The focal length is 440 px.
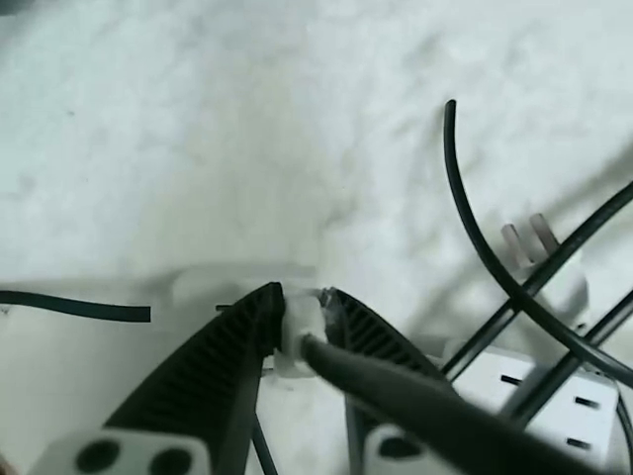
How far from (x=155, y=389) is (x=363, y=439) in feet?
0.14

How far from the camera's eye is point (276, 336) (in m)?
0.12

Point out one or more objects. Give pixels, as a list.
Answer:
- small white plug (295,334)
- white outlet block (564,420)
- loose two-prong plug (542,258)

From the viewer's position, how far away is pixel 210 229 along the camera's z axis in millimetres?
156

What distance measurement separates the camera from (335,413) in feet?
0.51

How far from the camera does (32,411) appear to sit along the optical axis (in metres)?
0.15

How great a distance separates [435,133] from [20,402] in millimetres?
171

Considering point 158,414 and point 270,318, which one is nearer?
point 158,414

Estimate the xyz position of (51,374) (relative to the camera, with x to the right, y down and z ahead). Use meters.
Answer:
(-0.093, 0.047, 0.153)

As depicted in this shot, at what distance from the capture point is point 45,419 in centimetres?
15.3

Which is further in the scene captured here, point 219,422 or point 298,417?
point 298,417

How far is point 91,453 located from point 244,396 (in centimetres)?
3.1

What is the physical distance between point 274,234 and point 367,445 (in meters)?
0.09

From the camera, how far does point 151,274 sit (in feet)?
0.51

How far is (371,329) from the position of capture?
110 millimetres

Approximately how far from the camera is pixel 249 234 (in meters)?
0.16

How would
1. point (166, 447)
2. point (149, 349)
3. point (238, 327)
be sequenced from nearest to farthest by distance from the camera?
point (166, 447) < point (238, 327) < point (149, 349)

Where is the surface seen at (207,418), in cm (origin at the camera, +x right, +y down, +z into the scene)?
(-2.2, 3.4, 8.4)
